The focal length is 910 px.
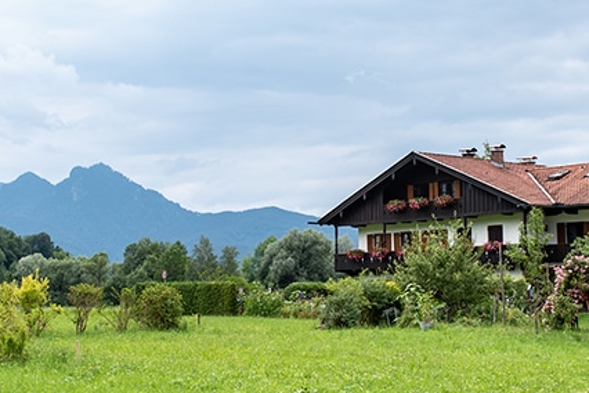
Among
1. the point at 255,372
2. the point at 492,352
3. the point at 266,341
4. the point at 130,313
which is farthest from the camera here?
the point at 130,313

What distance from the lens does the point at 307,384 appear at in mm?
14104

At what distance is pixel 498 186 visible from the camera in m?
39.7

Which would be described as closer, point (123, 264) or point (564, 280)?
point (564, 280)

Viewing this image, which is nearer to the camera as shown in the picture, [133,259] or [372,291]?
[372,291]

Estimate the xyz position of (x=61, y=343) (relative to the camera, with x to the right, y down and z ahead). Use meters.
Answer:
(-5.54, 3.50, 21.53)

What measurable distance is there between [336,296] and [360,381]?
1424 centimetres

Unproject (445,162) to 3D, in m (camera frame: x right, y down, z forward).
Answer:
(6.87, -1.53, 41.48)

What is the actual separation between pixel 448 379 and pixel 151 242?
56151 millimetres

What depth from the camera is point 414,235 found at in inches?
1520

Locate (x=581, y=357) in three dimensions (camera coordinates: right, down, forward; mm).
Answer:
(5452, 3067, 17355)

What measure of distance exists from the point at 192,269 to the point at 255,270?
439cm

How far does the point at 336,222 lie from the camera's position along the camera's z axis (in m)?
45.6

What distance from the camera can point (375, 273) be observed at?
138ft

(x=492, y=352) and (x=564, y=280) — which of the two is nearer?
(x=492, y=352)

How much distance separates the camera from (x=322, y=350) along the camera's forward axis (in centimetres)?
1970

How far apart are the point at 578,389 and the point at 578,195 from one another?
90.6ft

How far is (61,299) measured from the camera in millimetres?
65113

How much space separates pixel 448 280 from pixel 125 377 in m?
15.3

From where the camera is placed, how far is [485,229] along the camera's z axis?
4085 cm

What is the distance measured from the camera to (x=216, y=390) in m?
13.3

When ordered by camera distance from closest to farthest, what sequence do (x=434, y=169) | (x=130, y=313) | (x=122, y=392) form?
(x=122, y=392) → (x=130, y=313) → (x=434, y=169)

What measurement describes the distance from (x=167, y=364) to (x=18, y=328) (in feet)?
9.89
